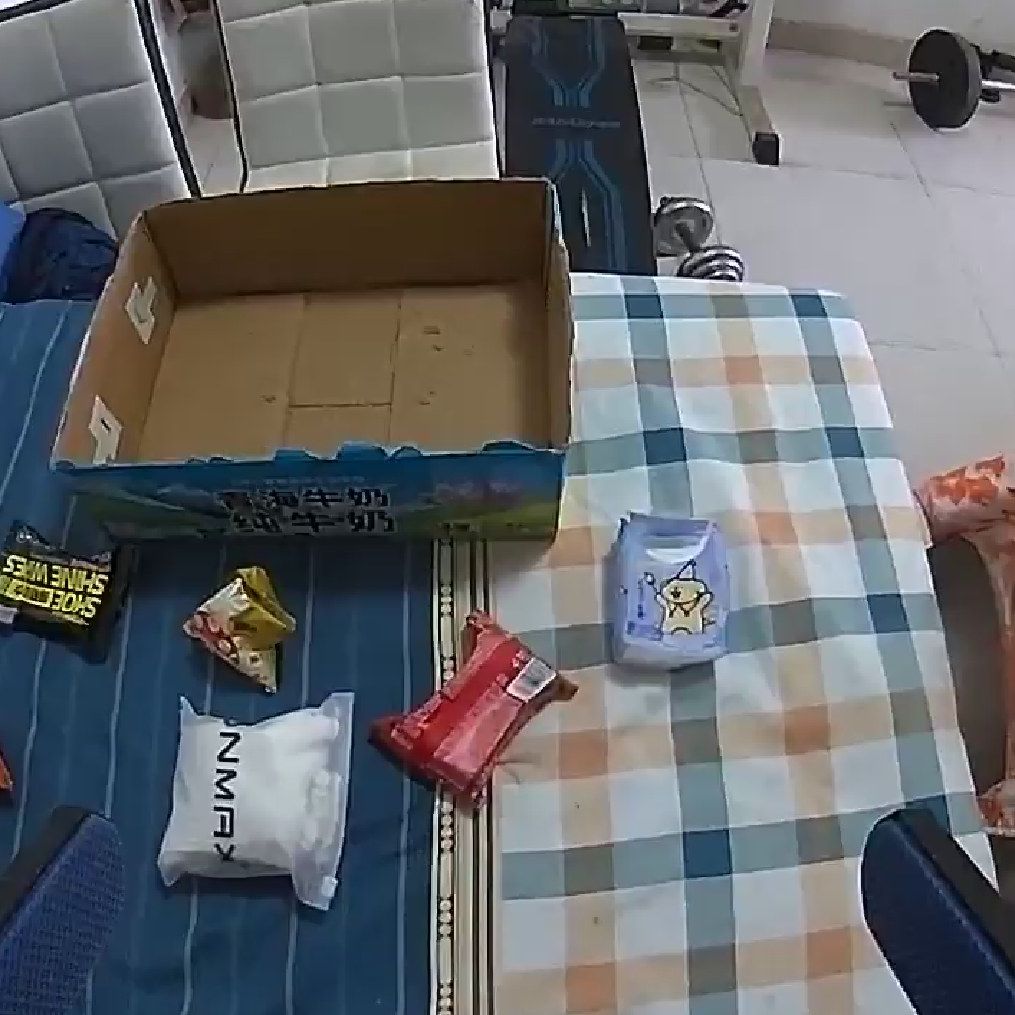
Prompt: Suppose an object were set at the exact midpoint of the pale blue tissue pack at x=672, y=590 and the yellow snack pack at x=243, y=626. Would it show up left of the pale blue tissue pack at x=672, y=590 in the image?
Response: yes

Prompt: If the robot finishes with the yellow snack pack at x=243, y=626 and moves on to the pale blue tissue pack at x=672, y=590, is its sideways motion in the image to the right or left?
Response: right

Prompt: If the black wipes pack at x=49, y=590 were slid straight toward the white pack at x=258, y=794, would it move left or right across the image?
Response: right

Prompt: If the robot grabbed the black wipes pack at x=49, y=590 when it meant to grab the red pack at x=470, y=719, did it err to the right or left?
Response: left

